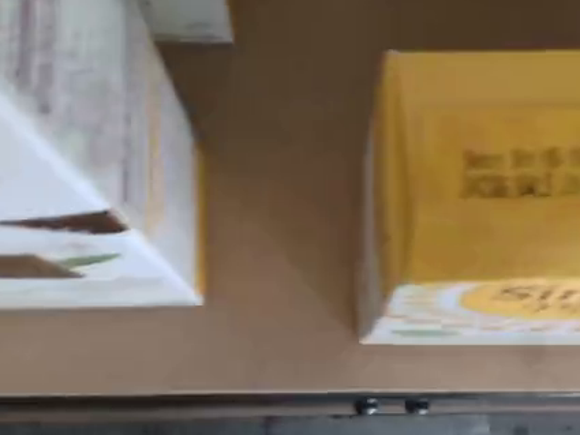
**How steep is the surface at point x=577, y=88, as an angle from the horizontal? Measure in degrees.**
Roughly 15°.

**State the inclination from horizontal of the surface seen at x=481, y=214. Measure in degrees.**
Roughly 7°.

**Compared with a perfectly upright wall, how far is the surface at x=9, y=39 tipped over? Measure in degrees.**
Roughly 3°.

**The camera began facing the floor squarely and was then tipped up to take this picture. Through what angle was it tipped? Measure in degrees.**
Roughly 13°.

